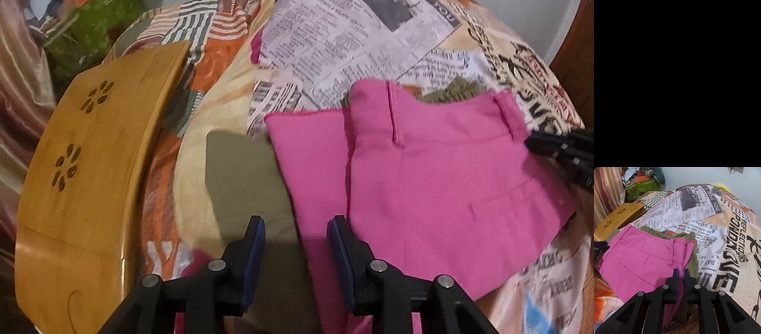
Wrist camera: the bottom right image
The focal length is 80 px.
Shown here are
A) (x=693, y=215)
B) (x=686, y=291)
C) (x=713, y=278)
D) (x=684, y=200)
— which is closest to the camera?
(x=686, y=291)

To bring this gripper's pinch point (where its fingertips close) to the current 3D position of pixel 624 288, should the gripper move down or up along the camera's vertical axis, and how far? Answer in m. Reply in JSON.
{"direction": "down", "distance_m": 0.032}

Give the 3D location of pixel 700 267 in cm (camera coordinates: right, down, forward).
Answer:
(4.6, 3.4, 15.0)

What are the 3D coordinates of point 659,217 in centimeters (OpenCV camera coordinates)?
(-6.4, -11.5, 25.7)

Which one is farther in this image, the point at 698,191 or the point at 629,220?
the point at 629,220

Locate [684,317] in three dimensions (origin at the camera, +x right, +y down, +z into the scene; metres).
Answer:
(0.008, 0.095, 0.083)

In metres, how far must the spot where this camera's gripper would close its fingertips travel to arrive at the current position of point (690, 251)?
0.046

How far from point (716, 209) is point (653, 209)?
0.248m

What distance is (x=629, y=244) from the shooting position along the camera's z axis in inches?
6.54

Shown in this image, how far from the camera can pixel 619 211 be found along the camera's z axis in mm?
430

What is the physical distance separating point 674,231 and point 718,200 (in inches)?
7.96

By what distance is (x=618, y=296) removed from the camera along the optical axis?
0.351 feet

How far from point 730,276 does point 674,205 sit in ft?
0.943

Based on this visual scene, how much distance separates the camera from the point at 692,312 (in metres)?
0.086

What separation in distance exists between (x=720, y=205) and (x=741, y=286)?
260mm

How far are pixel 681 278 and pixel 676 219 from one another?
0.670 feet

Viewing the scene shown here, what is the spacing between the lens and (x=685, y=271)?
0.111 metres

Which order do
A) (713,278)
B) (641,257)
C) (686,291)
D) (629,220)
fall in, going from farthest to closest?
1. (629,220)
2. (641,257)
3. (713,278)
4. (686,291)

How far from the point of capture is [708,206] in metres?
0.230

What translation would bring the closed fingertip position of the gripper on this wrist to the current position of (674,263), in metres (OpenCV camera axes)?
(-0.009, -0.018, 0.005)

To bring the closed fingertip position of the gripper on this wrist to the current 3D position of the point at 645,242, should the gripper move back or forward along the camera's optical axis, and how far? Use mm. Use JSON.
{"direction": "forward", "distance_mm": 42}

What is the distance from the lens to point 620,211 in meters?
0.427

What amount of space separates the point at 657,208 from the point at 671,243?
220mm

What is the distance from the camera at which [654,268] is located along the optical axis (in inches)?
5.30

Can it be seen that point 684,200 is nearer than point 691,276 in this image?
No

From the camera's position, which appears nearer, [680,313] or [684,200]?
[680,313]

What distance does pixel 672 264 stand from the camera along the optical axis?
134 mm
